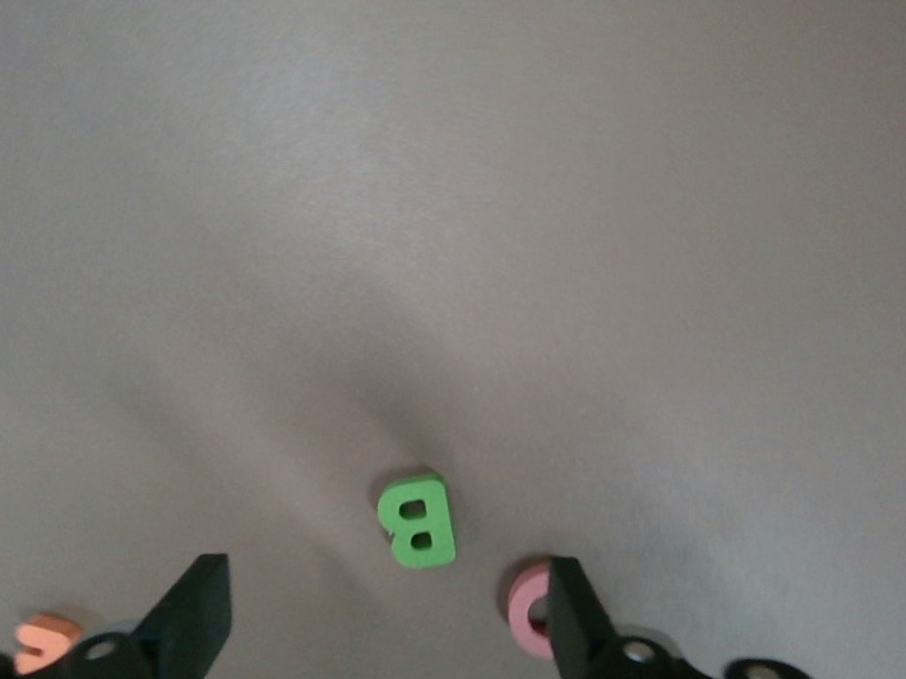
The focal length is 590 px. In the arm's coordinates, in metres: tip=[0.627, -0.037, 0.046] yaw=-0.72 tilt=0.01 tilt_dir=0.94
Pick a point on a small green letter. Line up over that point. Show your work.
Small green letter: at (412, 509)
Going straight down, the gripper lands at: (396, 536)
Offset right in the picture ≈ 0.005 m
Offset up in the picture ≈ 0.008 m
Picture right, in the arm's axes = (cos(yaw), sin(yaw)) = (cos(-0.72), sin(-0.72)) = (0.752, -0.659)
Picture up, in the arm's axes = (-sin(yaw), cos(yaw)) = (0.659, 0.752)
Move = offset right × picture right + offset up × picture up = 0.005 × (0.752, -0.659) + 0.008 × (0.659, 0.752) = (0.009, 0.003) m
Goal = tip + move = (0.627, -0.037) + (0.009, 0.003) = (0.636, -0.034) m
Distance to move = √(0.009² + 0.003²) = 0.009 m
Lined up before moving (within 0.02 m)? 0.009 < 0.02, so yes
